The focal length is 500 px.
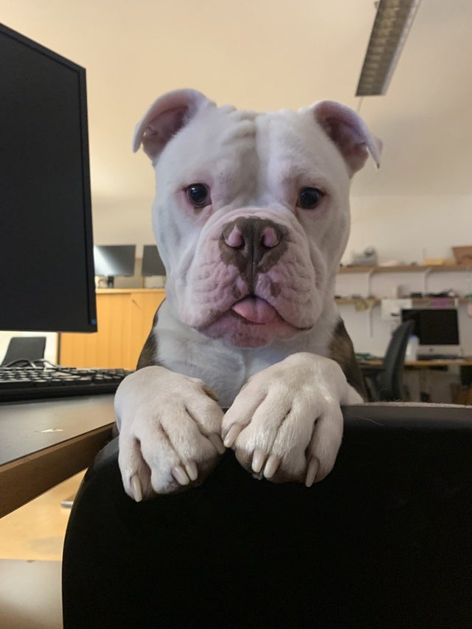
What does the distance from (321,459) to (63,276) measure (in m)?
0.78

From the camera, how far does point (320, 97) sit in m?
3.95

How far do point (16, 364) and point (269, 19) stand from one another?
98.0 inches

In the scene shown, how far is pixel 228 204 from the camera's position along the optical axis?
896 millimetres

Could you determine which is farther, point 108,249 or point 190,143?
point 108,249

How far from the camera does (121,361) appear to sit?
566 cm

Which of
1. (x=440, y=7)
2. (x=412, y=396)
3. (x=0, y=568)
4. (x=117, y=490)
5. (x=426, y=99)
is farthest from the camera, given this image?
(x=412, y=396)

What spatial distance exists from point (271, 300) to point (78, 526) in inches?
17.7

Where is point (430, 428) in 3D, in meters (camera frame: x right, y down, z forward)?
(0.16, 0.09, 0.40)

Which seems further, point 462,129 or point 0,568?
point 462,129

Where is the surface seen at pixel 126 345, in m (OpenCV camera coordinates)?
(-1.25, 0.35, 5.69)

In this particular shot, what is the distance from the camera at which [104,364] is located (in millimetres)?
5695

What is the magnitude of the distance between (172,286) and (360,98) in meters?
3.56

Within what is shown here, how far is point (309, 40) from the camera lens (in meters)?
3.16

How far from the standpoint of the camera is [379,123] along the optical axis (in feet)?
14.2

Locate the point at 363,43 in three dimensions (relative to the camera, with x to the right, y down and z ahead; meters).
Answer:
(0.81, -1.72, 3.16)

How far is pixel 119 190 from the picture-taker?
5.92 metres

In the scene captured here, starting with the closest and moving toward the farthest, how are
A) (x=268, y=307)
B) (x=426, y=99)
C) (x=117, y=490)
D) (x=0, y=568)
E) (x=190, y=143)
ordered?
(x=117, y=490)
(x=268, y=307)
(x=190, y=143)
(x=0, y=568)
(x=426, y=99)

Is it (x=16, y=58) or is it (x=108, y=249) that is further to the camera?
(x=108, y=249)

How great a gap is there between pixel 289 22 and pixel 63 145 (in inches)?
96.2

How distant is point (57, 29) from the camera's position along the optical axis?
305 centimetres

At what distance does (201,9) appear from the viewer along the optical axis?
285 centimetres

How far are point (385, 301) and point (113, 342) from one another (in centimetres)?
328
